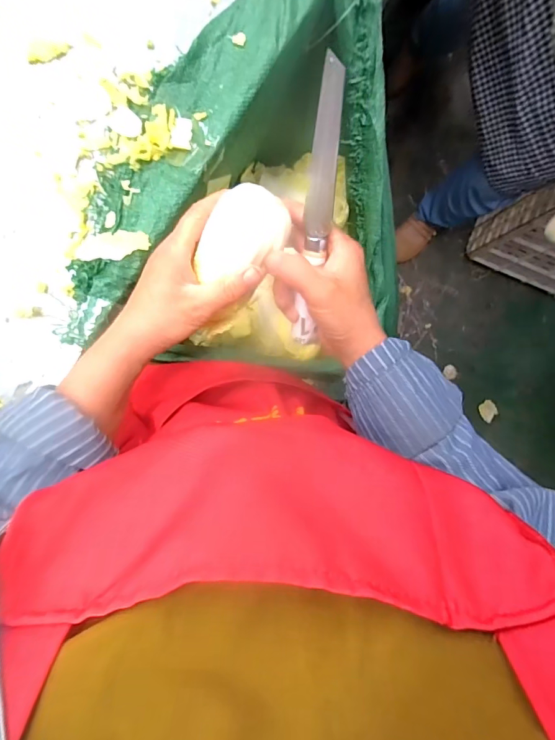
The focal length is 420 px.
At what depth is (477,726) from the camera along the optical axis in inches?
5.88

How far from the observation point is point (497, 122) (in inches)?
27.89

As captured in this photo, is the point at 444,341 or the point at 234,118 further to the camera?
the point at 444,341

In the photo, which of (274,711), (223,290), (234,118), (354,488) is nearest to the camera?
(274,711)

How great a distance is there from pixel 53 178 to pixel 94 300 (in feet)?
0.445

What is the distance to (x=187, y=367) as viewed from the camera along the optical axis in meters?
0.470

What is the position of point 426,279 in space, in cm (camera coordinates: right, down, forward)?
(43.5, -26.6, 123.4)

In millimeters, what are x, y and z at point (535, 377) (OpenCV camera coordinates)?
(776, 23, 1269)

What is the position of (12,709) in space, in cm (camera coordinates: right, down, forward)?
(-8.4, 10.8, 13.4)

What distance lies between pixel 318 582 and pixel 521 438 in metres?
1.340

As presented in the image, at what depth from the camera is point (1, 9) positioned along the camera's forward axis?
0.428 m

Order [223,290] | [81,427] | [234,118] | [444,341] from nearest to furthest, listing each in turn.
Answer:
[81,427] < [223,290] < [234,118] < [444,341]

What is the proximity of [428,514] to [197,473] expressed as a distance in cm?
11.6

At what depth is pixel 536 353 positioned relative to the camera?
4.138 feet

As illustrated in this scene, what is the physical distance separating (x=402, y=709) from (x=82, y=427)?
0.240 metres

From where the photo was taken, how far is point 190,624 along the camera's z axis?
0.537 ft

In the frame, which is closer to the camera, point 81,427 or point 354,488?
point 354,488

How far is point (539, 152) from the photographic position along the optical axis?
0.678m

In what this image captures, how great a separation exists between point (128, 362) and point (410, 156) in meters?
1.206

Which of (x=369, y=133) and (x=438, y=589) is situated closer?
(x=438, y=589)

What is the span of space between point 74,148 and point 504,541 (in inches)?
19.61

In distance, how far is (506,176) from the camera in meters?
0.755

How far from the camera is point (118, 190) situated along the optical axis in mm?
424
